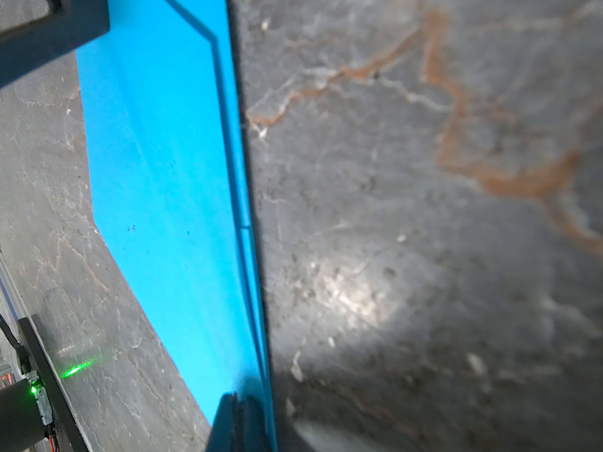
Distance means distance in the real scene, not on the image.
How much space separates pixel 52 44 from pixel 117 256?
0.270 ft

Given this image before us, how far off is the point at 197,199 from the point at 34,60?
65mm

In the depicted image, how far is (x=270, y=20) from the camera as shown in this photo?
6.7 cm

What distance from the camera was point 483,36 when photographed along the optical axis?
0.050m

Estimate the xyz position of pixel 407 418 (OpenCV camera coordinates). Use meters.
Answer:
(0.021, 0.037, 0.066)

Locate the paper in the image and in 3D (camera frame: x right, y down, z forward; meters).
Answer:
(165, 175), at (-0.046, -0.016, 0.096)

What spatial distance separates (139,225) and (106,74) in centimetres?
5.7

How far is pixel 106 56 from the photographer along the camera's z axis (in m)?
0.105

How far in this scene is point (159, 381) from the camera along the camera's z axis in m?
0.128

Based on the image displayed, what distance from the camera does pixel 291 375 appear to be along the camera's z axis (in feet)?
0.267

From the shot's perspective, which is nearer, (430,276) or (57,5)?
(430,276)

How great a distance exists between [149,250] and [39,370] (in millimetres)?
293

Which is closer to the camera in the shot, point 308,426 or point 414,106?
point 414,106

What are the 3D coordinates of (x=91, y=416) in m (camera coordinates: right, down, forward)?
(-0.165, 0.141, 0.208)

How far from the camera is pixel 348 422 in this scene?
0.074 meters

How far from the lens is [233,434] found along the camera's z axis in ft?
0.235

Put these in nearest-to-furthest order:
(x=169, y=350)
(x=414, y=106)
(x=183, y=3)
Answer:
(x=414, y=106) → (x=183, y=3) → (x=169, y=350)

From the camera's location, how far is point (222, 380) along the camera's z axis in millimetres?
97
